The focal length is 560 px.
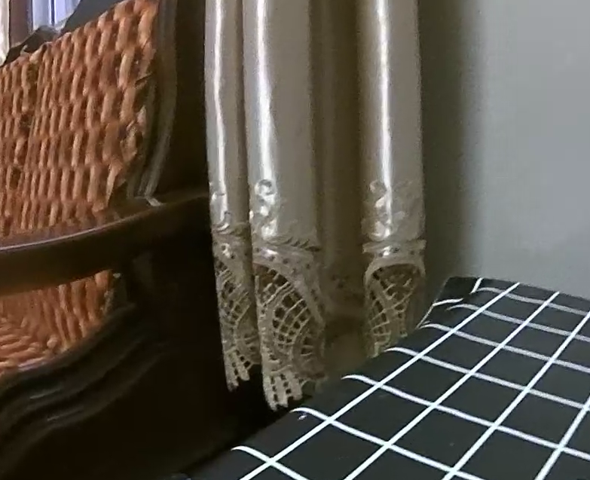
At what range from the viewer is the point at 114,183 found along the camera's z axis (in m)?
0.657

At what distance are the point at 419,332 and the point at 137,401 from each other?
1.212ft

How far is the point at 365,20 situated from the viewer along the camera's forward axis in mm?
501

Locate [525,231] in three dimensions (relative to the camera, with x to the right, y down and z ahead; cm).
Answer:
(22.2, -1.3, 51.3)

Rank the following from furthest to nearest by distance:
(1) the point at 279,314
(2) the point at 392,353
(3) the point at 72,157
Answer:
(3) the point at 72,157 → (1) the point at 279,314 → (2) the point at 392,353

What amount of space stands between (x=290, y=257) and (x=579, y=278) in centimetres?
27.2

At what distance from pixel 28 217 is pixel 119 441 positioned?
492 mm

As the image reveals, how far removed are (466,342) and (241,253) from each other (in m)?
0.253

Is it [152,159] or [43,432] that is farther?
[152,159]

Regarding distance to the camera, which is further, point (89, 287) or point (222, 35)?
point (89, 287)

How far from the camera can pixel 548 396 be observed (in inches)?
11.52

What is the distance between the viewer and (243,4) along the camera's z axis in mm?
481

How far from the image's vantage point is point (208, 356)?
2.117 ft

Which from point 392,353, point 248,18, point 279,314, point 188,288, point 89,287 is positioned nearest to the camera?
point 392,353

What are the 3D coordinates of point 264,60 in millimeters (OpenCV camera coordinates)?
(-30, -160, 484)

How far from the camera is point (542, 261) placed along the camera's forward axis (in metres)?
0.504

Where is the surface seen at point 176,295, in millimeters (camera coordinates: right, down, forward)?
(-136, 59, 630)

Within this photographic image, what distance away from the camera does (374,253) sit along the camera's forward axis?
54.6 cm

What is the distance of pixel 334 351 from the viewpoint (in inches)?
22.35

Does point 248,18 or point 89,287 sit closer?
point 248,18

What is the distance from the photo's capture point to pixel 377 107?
1.680 feet

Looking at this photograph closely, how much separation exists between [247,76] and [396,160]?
0.521ft

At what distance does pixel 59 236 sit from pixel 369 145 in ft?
1.007
